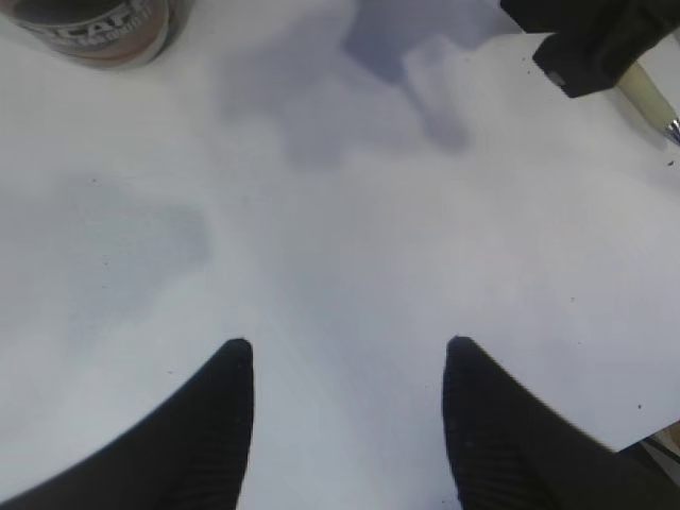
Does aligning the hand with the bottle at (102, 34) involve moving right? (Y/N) N
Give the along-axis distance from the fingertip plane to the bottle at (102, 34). about 86 millimetres
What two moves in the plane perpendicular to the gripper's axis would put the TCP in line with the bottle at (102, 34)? 81 millimetres to the left; 73 millimetres up
